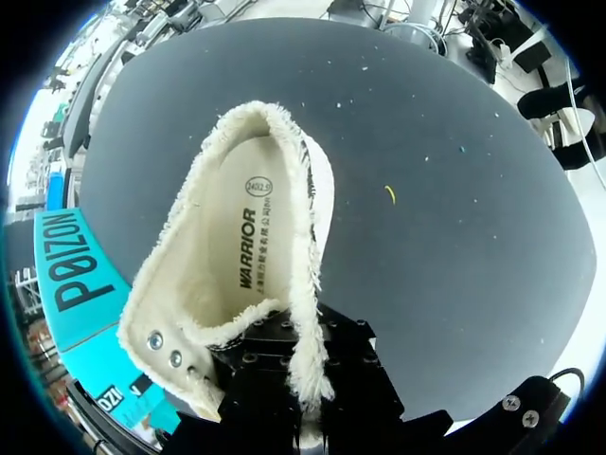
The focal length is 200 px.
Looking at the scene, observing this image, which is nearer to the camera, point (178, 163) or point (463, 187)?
point (463, 187)

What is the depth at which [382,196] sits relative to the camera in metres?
0.122

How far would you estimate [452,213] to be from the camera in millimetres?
114

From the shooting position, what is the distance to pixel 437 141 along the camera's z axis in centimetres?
11.0

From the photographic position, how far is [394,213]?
122 mm

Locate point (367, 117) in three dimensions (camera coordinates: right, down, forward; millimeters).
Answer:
(41, -80, 117)

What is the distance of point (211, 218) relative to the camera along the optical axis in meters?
0.116

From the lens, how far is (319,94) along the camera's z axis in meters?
0.121

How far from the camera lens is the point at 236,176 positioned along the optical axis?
0.375 feet

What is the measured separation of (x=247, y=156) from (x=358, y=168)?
0.230ft

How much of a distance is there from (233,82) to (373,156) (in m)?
0.137

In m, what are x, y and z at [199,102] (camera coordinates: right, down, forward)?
(-0.103, -0.123, 0.138)

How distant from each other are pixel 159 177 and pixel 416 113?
0.233m

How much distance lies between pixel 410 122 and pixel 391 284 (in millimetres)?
115

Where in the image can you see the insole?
(248, 228)

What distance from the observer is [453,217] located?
0.374 ft

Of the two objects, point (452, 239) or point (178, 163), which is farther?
point (178, 163)
